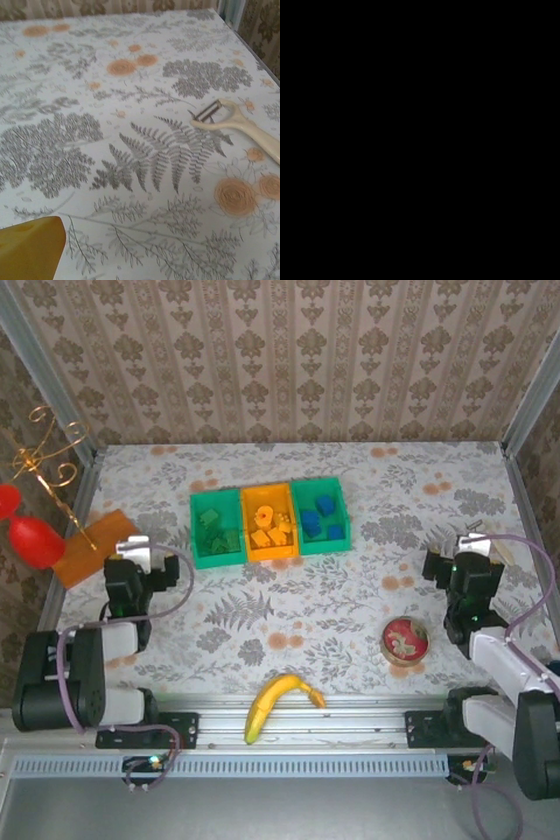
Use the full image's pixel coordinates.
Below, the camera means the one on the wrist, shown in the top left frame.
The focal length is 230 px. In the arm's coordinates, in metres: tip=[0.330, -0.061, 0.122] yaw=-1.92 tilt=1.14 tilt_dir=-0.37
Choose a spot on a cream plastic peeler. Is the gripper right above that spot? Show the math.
Cream plastic peeler: pixel (261, 141)
Spot straight below the gripper: (171, 275)
Gap right in the image ≈ 0.097 m
Gap up in the image ≈ 0.123 m
Image right, in the arm's axes = (cos(yaw), sin(yaw)) = (cos(-1.92), sin(-1.92)) = (-0.342, -0.940)
Image up, in the arm's axes = (-sin(yaw), cos(yaw)) = (0.940, -0.342)
Move = gap right × image right + gap up × image up = 0.097 × (-0.342, -0.940) + 0.123 × (0.940, -0.342) = (0.082, -0.133) m
Goal = tip + move = (0.330, -0.061) + (0.082, -0.133) = (0.412, -0.194) m
Distance to move = √(0.082² + (-0.133)²) = 0.156 m
Lined up (within 0.02 m)? 0.156 ≥ 0.02, so no
